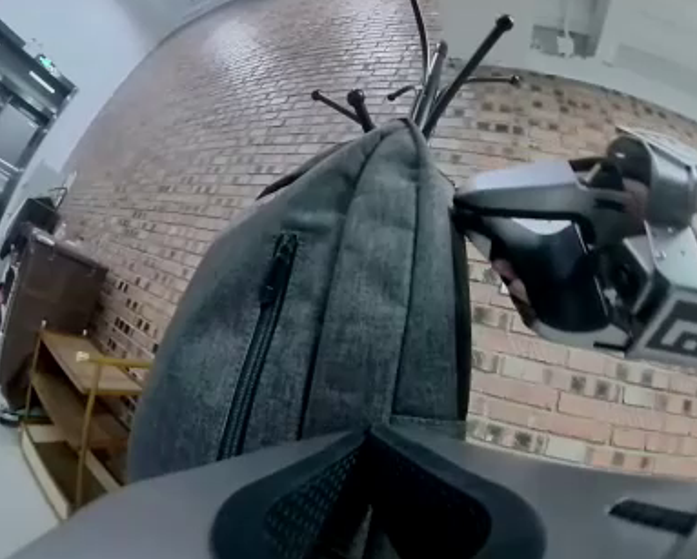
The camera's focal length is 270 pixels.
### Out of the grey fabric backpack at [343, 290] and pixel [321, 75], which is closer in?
In this photo, of the grey fabric backpack at [343, 290] and pixel [321, 75], the one closer to the camera is the grey fabric backpack at [343, 290].

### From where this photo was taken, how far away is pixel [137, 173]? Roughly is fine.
The camera depth at pixel [137, 173] is 1584 millimeters.

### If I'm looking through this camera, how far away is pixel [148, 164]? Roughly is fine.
The camera sees pixel [148, 164] at a depth of 1568 millimeters.

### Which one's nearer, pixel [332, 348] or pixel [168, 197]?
For pixel [332, 348] versus pixel [168, 197], closer to the camera is pixel [332, 348].

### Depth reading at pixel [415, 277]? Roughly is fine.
Pixel [415, 277] appears at a camera distance of 135 millimeters.

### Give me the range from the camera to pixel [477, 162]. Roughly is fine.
Along the camera's viewing axis, pixel [477, 162] is 847 millimeters out.

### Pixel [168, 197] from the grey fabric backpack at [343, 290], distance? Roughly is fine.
Taking depth into account, pixel [168, 197] and the grey fabric backpack at [343, 290] are 1618 millimeters apart.

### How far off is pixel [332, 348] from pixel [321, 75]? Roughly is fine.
Between pixel [321, 75] and pixel [332, 348], the distance is 1631 millimeters.

